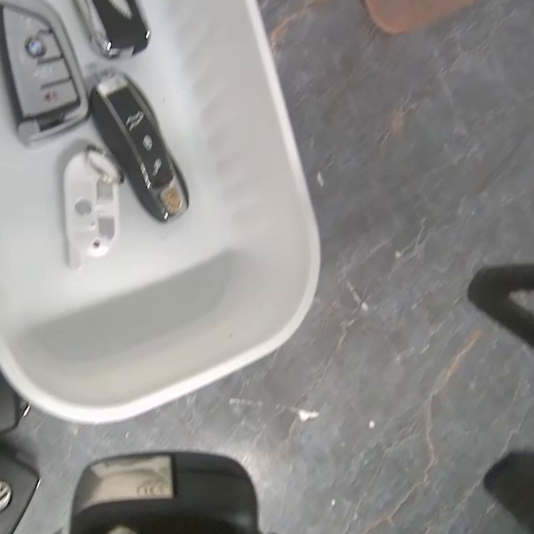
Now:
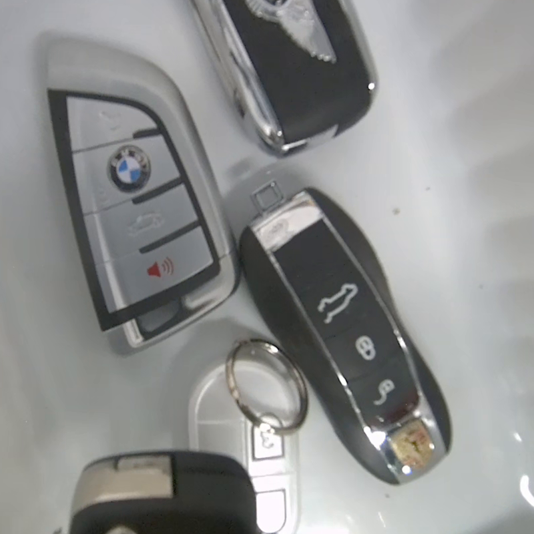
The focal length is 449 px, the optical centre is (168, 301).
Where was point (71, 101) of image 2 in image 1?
[5, 9]
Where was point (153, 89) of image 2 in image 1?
[48, 13]
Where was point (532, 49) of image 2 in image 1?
[203, 24]
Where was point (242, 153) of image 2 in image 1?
[92, 59]
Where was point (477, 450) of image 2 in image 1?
[204, 218]
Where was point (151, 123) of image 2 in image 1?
[47, 28]
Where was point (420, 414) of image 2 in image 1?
[173, 184]
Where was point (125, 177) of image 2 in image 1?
[33, 50]
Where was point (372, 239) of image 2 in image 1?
[153, 110]
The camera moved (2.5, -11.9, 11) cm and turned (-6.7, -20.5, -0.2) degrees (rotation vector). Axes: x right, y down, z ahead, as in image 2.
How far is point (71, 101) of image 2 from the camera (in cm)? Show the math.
Same point in image 1: (5, 9)
Lens distortion: small, but non-square pixels can throw off triangulation
Depth by eye ≈ 11.4 cm
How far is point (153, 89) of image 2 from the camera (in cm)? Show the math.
Same point in image 1: (48, 13)
Lens distortion: small, but non-square pixels can throw off triangulation
Depth by eye ≈ 11.5 cm
